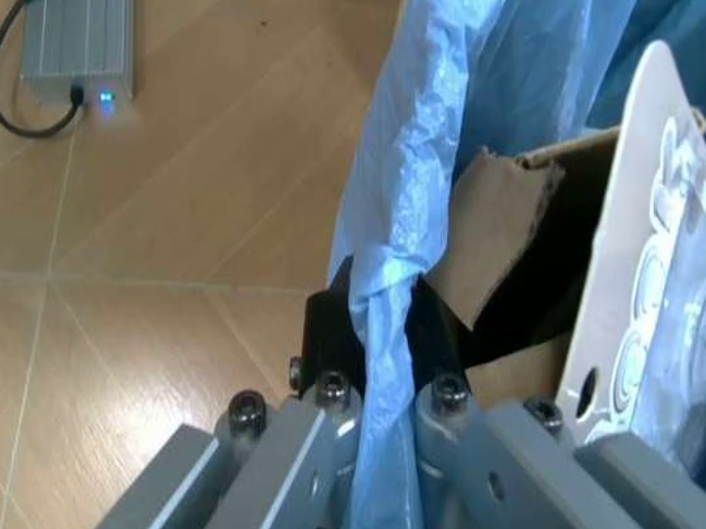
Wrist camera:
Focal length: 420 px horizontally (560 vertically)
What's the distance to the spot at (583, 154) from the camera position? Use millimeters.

115 millimeters.

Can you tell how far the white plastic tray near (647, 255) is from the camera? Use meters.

0.083 meters, roughly.

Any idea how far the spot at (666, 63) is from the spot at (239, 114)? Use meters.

Approximately 0.615 meters.

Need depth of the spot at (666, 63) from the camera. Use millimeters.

Maybe 78 millimeters.

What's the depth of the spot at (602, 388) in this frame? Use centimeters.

Close to 7.9 centimeters.

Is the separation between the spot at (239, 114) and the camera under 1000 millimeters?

Yes.

